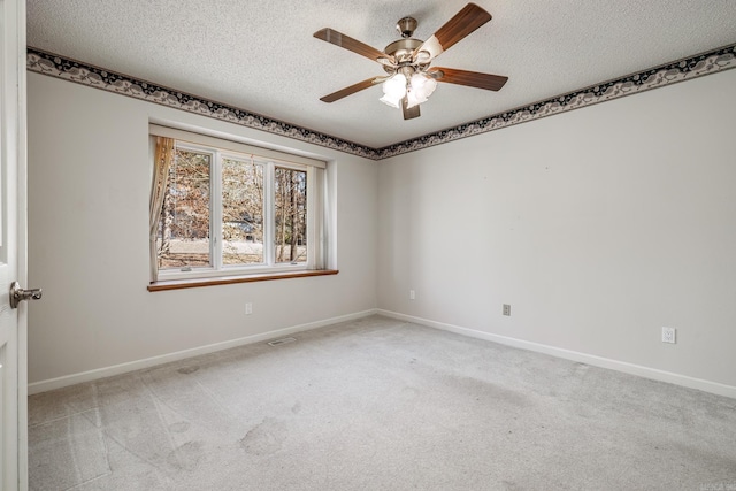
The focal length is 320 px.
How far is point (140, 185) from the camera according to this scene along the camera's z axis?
272 cm

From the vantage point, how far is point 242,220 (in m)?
3.59

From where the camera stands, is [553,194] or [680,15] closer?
[680,15]

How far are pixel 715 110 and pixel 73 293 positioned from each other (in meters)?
4.91

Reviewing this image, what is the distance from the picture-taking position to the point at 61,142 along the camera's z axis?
237 centimetres

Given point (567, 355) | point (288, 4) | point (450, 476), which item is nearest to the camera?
point (450, 476)

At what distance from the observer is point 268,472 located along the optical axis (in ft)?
5.04

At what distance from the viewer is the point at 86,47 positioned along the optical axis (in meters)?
2.22

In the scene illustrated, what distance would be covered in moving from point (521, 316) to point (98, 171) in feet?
13.1

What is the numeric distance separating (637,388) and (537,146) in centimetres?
221

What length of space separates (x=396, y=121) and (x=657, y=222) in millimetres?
2524

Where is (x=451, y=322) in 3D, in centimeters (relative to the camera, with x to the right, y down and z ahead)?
(101, 93, 389)

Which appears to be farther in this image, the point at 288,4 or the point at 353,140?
the point at 353,140

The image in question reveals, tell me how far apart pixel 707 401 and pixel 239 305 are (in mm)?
3852

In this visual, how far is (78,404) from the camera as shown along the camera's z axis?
6.98 feet

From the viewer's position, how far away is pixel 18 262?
105cm

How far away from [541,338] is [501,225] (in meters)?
1.19

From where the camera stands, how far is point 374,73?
100.0 inches

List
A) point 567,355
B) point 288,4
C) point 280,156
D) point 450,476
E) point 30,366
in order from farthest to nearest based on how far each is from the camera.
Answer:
point 280,156 → point 567,355 → point 30,366 → point 288,4 → point 450,476

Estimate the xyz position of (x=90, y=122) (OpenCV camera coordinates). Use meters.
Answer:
(-2.14, -0.95, 2.48)

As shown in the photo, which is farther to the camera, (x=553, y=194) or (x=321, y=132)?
(x=321, y=132)

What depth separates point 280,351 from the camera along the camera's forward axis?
316 centimetres

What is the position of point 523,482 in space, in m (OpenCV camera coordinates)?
(0.72, 1.09, 1.48)
